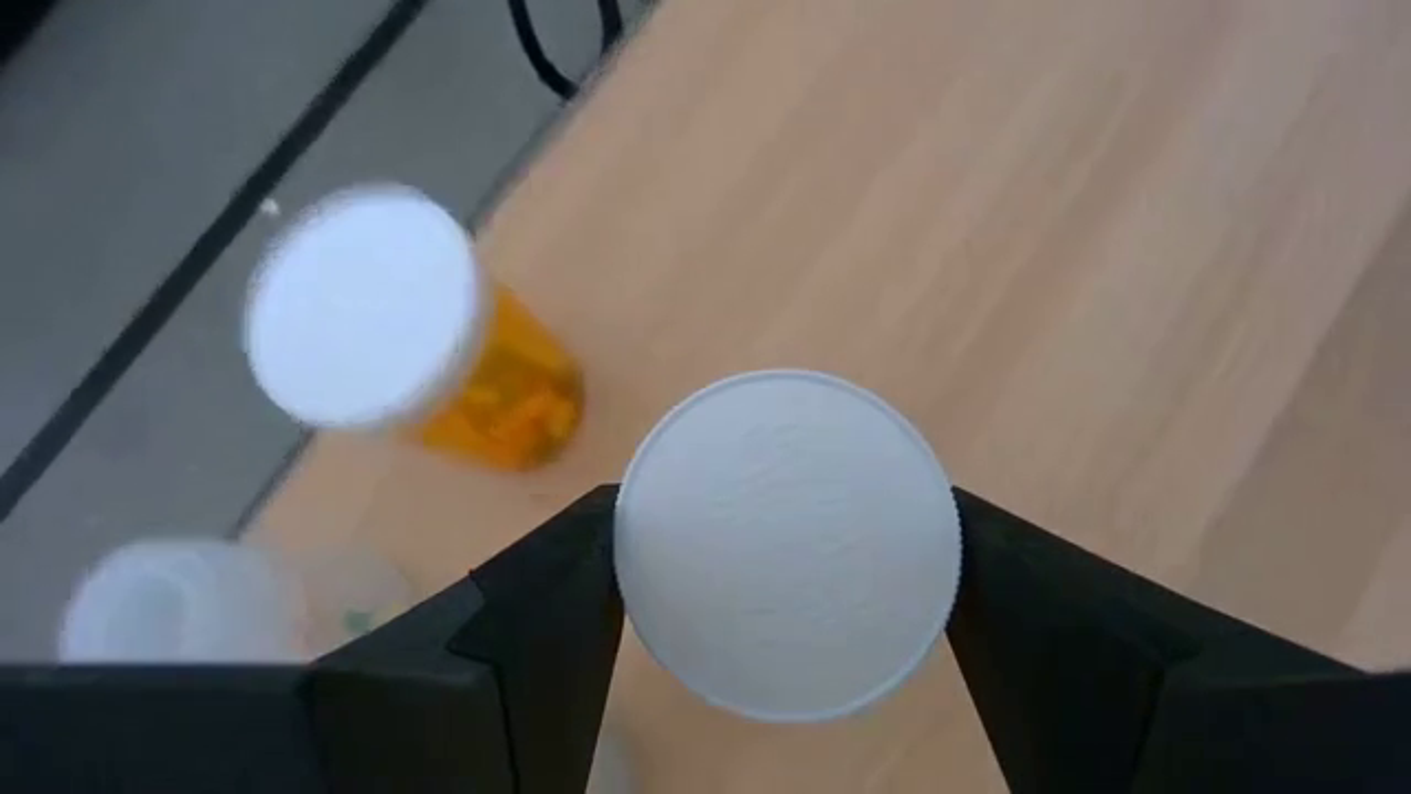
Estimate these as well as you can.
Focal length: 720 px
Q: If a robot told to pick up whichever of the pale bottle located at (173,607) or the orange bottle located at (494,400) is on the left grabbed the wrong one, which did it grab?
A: the orange bottle
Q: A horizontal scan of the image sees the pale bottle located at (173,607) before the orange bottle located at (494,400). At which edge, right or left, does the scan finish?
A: right
